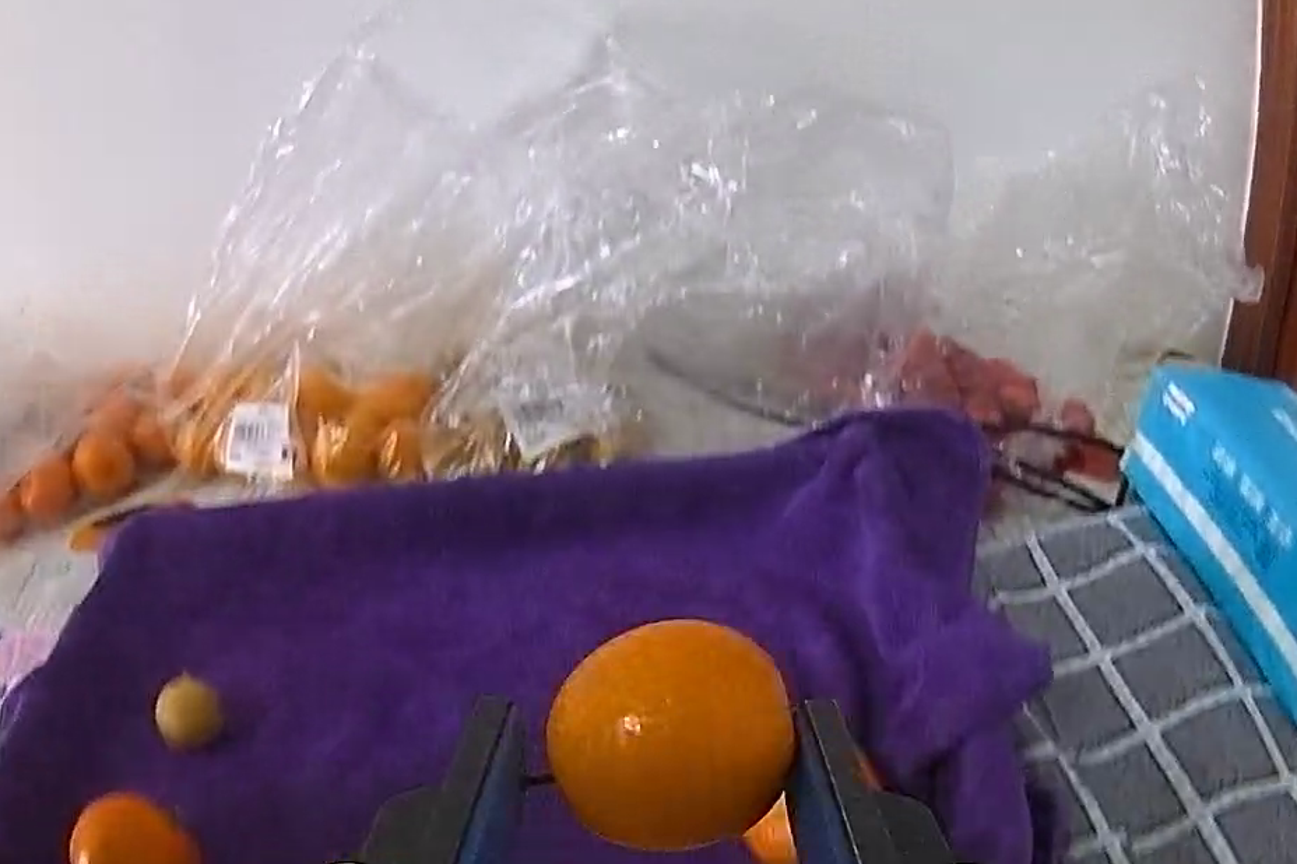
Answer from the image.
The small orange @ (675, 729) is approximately 3.1cm in width.
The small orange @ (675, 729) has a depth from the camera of 9.8cm.
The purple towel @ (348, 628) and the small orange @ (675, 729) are 26.5cm apart.
